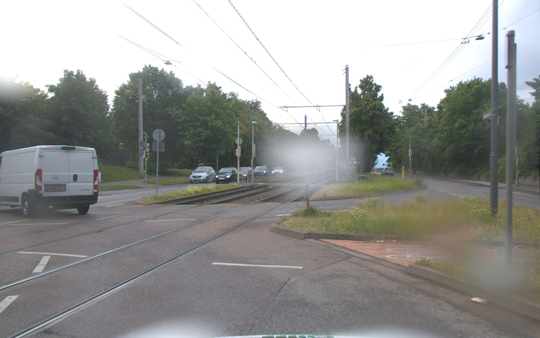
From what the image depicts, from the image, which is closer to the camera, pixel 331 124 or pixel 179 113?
pixel 331 124

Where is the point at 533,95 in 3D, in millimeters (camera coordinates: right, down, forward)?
(20983, -5499, 36798)

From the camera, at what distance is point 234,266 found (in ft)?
23.4

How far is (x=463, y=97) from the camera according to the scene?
174 ft

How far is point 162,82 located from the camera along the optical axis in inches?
2256

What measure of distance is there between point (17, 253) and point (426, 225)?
8310mm

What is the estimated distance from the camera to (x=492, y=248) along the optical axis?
818 cm

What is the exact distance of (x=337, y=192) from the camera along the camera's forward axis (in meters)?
24.0

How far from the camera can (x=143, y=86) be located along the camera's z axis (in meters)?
55.9

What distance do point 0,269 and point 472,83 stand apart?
179ft

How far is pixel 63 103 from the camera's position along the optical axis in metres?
41.6

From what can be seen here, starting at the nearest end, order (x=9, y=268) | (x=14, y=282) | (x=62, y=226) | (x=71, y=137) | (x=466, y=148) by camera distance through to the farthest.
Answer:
(x=14, y=282), (x=9, y=268), (x=62, y=226), (x=71, y=137), (x=466, y=148)

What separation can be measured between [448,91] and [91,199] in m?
56.6

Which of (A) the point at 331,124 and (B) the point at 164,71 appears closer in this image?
(A) the point at 331,124

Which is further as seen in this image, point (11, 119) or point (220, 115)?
point (220, 115)

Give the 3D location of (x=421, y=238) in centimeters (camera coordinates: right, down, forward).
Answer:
(291, 135, 896)

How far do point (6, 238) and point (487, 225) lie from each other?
10648 mm

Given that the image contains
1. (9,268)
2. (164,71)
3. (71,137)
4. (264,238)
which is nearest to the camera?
(9,268)

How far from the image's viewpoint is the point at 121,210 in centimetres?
1727

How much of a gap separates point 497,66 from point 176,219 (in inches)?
395

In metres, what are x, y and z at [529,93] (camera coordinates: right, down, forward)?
(20.75, -5.64, 36.94)

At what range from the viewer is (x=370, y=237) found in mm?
9235

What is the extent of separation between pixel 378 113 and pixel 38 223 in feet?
139
